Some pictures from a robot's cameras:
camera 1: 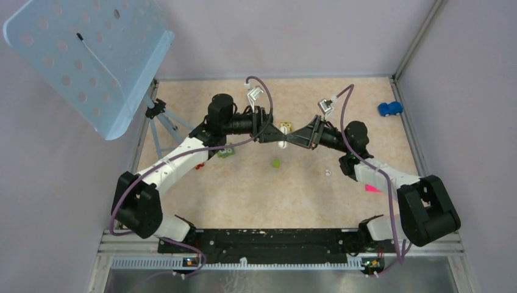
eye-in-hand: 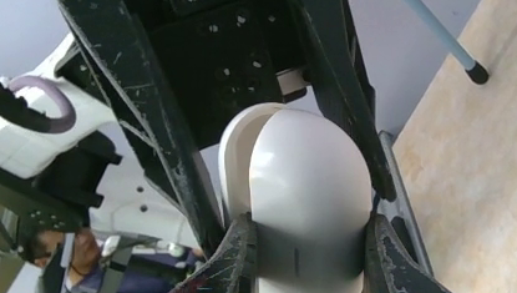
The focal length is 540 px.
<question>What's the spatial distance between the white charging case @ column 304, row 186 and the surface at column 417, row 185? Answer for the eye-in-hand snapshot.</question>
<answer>0.574 meters.</answer>
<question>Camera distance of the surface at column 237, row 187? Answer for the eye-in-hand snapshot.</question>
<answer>0.143 meters.</answer>
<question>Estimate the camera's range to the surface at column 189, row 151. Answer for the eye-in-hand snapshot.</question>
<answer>0.156 meters.</answer>
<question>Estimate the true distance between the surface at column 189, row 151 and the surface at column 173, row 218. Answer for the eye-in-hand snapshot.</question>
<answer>0.390 meters.</answer>
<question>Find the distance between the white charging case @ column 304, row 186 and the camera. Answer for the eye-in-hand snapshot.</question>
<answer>0.122 meters.</answer>
